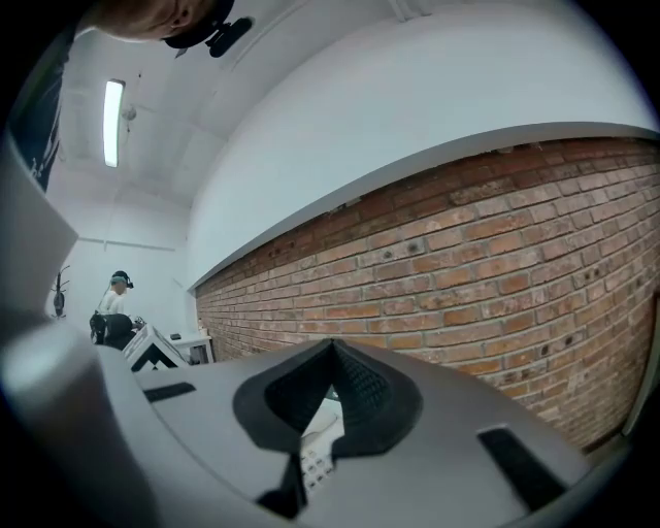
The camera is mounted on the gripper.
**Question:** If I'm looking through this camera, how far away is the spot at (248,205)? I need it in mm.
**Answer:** That's 831 millimeters.

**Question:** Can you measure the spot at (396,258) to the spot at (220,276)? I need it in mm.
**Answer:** Estimated: 1609 millimeters.

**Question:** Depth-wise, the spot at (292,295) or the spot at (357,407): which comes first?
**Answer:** The spot at (357,407), I think.

